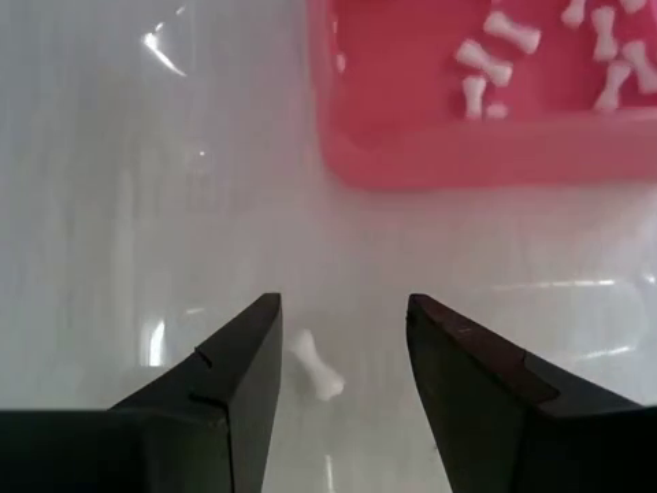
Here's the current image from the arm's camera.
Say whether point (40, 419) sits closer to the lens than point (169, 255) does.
Yes.
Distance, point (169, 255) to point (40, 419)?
12.8 cm.
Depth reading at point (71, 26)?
17.3 cm.
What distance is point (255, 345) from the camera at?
7.7 cm.
